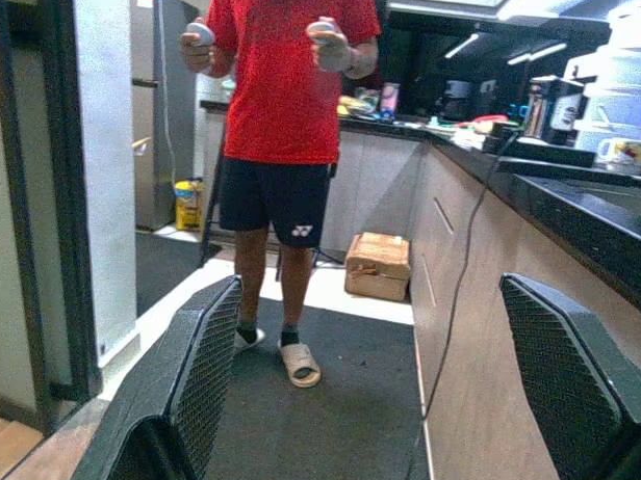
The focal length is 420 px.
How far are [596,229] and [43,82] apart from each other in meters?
1.036

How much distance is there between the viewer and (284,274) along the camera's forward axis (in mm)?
1347

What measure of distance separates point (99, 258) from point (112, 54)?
0.510m

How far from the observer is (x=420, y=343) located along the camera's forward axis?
143.9 cm

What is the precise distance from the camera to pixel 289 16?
1043 mm

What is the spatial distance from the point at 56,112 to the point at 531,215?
3.159 feet

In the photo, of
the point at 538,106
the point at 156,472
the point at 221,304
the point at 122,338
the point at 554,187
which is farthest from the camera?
the point at 538,106

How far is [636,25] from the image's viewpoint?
43.68 inches

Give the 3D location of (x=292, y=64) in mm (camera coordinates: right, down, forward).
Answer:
(-71, -450, 1076)

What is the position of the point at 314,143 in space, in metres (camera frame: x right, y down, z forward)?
(-0.015, -0.263, 1.153)

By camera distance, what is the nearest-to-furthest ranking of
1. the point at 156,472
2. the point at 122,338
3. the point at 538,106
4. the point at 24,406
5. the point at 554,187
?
the point at 156,472
the point at 554,187
the point at 24,406
the point at 122,338
the point at 538,106

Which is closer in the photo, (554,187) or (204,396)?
(204,396)

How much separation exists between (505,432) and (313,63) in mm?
917

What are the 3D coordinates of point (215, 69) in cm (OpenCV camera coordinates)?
(-30.4, -49.8, 122.2)

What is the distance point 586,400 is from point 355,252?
1.766 metres

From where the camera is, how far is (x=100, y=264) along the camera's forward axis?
1.102m

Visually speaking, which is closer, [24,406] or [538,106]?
[24,406]

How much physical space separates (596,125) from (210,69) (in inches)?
43.44

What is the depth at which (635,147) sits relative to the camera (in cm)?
100.4

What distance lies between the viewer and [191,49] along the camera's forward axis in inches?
38.97

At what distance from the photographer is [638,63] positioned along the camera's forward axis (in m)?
1.069

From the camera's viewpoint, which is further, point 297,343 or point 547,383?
point 297,343

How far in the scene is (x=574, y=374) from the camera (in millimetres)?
77
